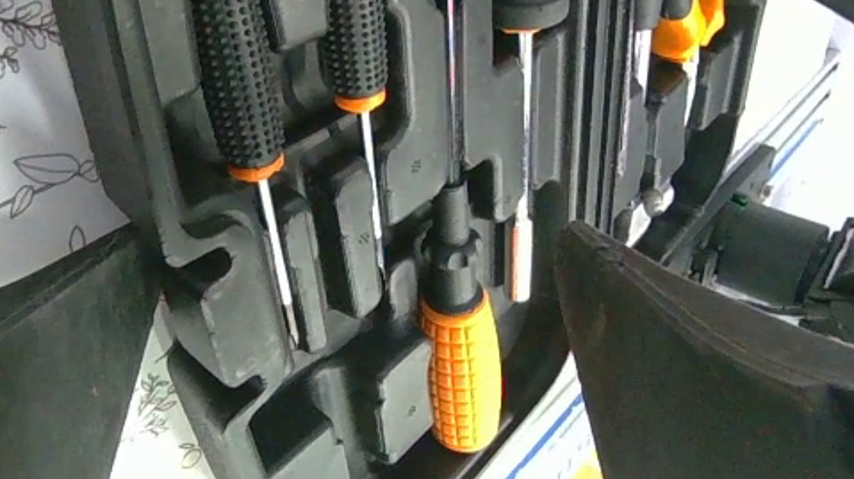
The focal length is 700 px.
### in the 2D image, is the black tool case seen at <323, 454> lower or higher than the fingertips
lower

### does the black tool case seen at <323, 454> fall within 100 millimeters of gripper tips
yes

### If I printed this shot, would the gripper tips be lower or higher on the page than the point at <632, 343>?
higher

